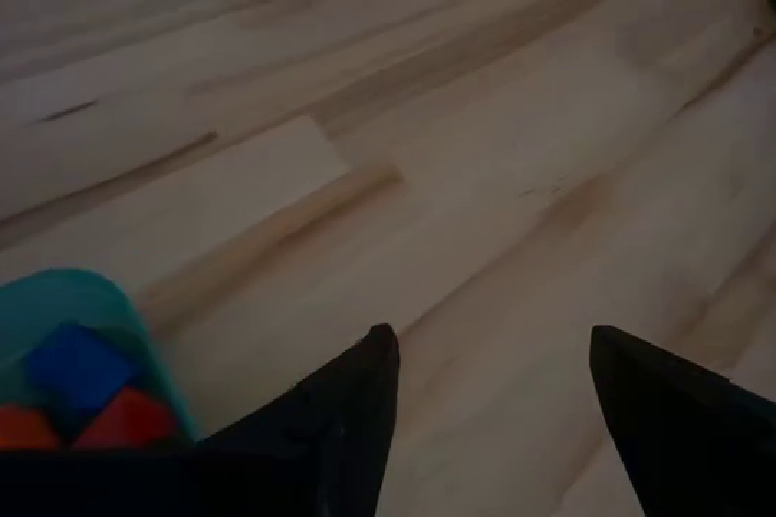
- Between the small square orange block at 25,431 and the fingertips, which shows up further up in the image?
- the fingertips
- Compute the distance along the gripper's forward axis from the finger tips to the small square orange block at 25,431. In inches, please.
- 1.2 inches
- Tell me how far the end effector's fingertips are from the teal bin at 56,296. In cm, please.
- 16.0 centimeters
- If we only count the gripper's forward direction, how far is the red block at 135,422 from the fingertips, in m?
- 0.048 meters
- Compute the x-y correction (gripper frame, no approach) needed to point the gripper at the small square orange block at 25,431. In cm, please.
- left 15.6 centimeters and down 5.2 centimeters
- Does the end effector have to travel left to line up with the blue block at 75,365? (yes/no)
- yes
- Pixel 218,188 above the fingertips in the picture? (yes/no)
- yes
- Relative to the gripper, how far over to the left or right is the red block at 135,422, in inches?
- left 5.2 inches
